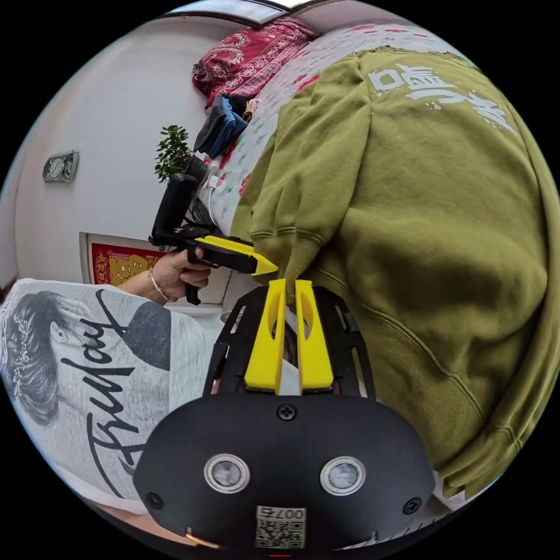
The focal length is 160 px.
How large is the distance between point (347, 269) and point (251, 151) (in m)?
0.469

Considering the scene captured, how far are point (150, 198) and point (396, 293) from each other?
154.3 cm

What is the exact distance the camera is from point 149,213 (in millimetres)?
989

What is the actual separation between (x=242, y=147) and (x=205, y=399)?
656mm

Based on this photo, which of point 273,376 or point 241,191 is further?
point 241,191

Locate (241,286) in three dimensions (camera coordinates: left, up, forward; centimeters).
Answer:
(40.4, -1.9, 169.5)

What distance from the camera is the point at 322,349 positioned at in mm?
70

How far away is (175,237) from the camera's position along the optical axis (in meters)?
0.182

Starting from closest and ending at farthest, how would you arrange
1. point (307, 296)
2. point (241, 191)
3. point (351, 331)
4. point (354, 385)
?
point (354, 385), point (351, 331), point (307, 296), point (241, 191)

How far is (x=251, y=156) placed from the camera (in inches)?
14.39

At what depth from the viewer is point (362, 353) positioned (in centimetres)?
6.8

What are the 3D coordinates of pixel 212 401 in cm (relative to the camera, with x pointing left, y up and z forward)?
(2.4, -4.1, 4.6)

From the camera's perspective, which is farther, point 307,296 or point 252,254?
point 252,254

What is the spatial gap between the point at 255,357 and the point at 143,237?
1.571 metres

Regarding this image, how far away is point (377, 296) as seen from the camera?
100 mm

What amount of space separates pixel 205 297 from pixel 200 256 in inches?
74.59

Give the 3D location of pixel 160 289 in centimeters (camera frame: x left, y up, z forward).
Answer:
(19.1, -0.7, 22.0)

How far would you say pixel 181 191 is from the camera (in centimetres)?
16.7

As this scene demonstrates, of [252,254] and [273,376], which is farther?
[252,254]

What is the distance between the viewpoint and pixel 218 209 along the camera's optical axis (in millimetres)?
464

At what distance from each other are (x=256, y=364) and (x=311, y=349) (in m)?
0.025

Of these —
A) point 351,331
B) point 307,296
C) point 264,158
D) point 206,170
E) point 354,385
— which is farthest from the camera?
point 206,170

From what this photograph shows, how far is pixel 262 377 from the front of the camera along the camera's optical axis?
0.060 metres
